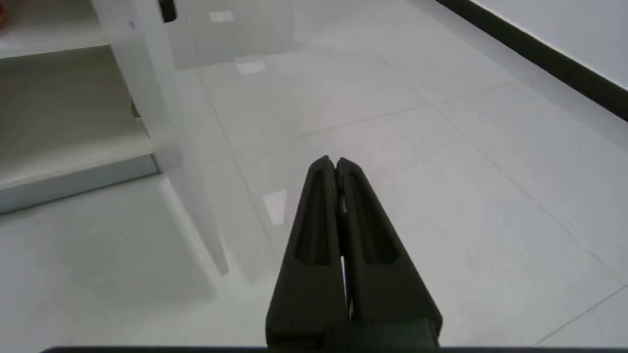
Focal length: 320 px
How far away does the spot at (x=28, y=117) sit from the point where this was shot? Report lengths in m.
0.80 m
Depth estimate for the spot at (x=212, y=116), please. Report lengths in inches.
41 in
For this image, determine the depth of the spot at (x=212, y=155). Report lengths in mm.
929 mm
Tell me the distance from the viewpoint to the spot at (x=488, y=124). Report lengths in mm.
1094 mm
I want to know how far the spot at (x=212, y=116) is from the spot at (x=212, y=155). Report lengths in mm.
180 mm
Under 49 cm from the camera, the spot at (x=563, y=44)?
no
